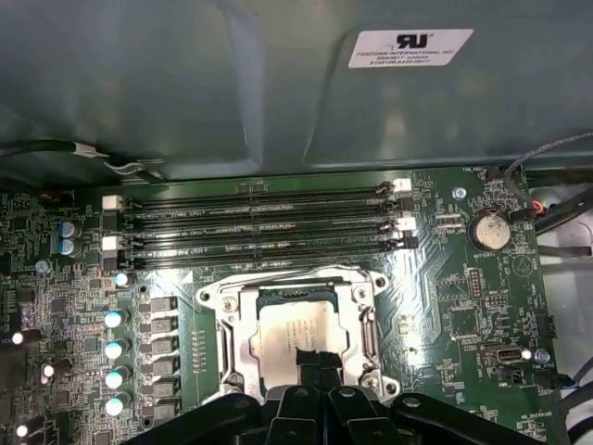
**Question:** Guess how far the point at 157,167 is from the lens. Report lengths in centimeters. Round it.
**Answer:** 19 cm.

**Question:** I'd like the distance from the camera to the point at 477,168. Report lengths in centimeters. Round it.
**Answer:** 22 cm.

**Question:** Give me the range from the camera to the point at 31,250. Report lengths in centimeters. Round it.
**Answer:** 19 cm.

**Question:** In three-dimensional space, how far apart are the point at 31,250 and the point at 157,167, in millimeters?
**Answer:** 81 mm.

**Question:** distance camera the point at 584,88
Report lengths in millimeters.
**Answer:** 129 mm.

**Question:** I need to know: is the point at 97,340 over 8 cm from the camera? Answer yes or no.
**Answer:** Yes.

